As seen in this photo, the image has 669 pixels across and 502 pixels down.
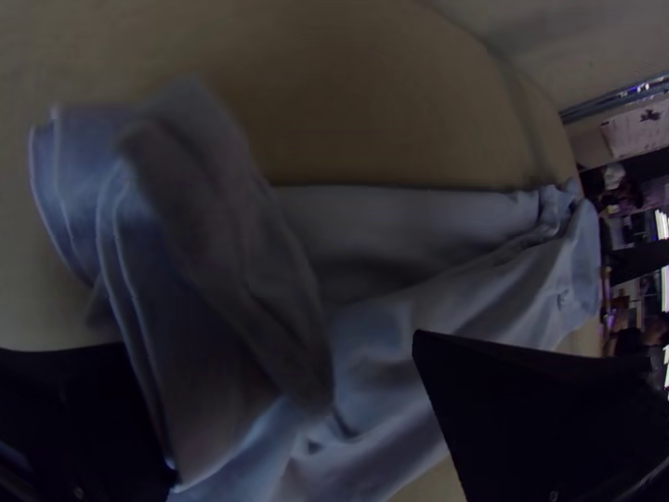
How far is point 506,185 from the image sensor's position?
0.278 metres

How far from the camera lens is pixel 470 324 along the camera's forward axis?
0.166 m

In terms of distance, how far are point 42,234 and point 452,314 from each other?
18.3cm

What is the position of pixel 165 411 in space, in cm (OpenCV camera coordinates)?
(-4.4, 4.2, 6.8)

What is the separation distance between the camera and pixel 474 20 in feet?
1.038

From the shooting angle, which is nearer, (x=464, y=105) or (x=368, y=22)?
(x=368, y=22)

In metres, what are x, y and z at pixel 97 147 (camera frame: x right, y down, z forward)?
(-0.082, -0.037, 0.085)

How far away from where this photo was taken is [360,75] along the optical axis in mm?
174

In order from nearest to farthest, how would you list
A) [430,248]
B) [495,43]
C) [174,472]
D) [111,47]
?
[174,472], [111,47], [430,248], [495,43]

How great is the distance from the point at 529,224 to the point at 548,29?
35.0 centimetres

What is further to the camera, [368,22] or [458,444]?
[368,22]

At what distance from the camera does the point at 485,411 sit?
64 millimetres

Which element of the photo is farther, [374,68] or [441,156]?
[441,156]

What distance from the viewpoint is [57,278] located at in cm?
7.8

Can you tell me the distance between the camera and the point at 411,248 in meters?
0.160

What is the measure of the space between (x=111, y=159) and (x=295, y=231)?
7.4 centimetres

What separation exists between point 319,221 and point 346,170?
3.9cm

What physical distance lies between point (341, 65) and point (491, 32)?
1.155 ft

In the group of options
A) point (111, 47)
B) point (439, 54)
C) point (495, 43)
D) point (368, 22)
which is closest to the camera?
point (111, 47)

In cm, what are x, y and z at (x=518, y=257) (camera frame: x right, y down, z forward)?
(13.4, 0.4, 20.5)

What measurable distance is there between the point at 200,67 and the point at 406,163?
12.6 centimetres

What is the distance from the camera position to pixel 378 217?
0.155 metres

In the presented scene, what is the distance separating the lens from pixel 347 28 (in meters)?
0.176
